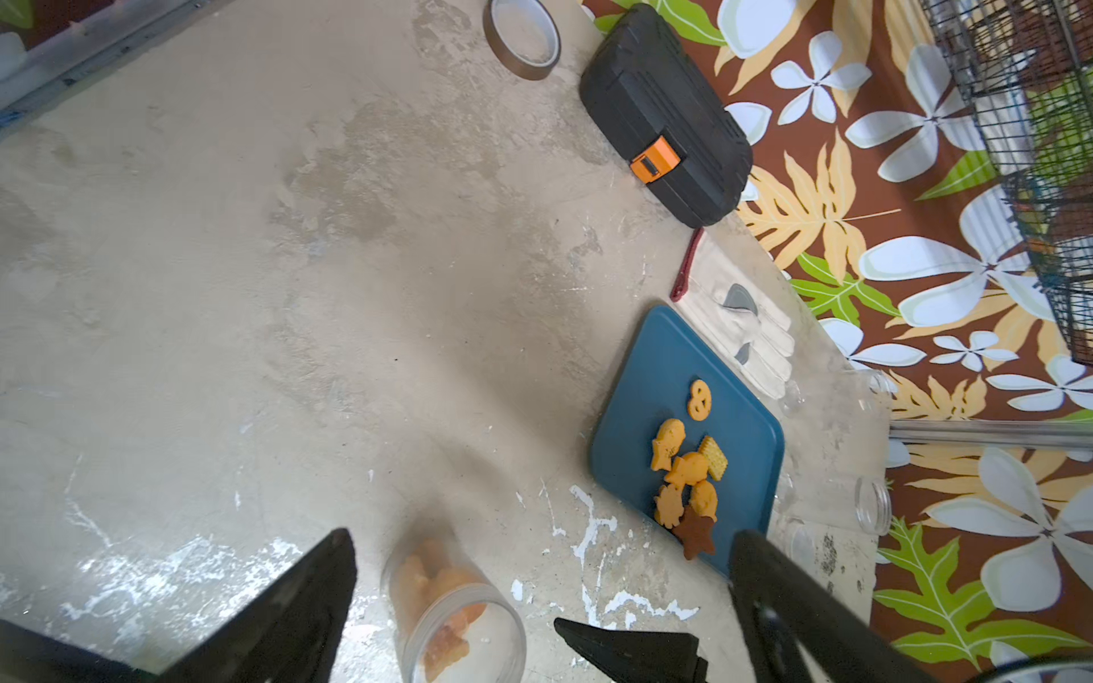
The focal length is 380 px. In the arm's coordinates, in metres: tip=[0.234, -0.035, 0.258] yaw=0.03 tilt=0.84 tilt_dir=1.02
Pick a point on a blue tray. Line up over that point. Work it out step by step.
Blue tray: at (669, 359)
Spot straight below the gripper: (379, 465)
Error right in the picture: about 0.325 m
Error up in the picture: about 0.102 m
Picture right, in the arm's axes = (cos(yaw), sin(yaw)) = (cos(0.03), sin(0.03)) = (1.000, 0.030)
Picture up, in the arm's axes = (-sin(yaw), cos(yaw)) = (-0.030, 1.000)
Move = error right * picture right + error up * picture up = 0.325 * (1.000, 0.030) + 0.102 * (-0.030, 1.000) = (0.322, 0.112) m
Target = tip + move = (0.234, -0.035) + (0.322, 0.112) = (0.556, 0.077) m
Distance to move = sqrt(0.322^2 + 0.112^2) = 0.341 m
Lined up before moving (within 0.02 m)? 0.341 >= 0.02, so no
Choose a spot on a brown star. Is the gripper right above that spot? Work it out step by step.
Brown star: at (692, 532)
Spot straight below the gripper: (379, 465)
Error right in the picture: about 0.326 m
Error up in the picture: about -0.082 m
Picture right, in the arm's axes = (cos(yaw), sin(yaw)) = (cos(0.03), sin(0.03)) = (1.000, 0.030)
Picture up, in the arm's axes = (-sin(yaw), cos(yaw)) = (-0.030, 1.000)
Move = error right * picture right + error up * picture up = 0.326 * (1.000, 0.030) + (-0.082) * (-0.030, 1.000) = (0.328, -0.072) m
Target = tip + move = (0.234, -0.035) + (0.328, -0.072) = (0.562, -0.107) m
Distance to move = sqrt(0.328^2 + (-0.072)^2) = 0.336 m
Lined up (within 0.02 m)? 0.336 >= 0.02, so no
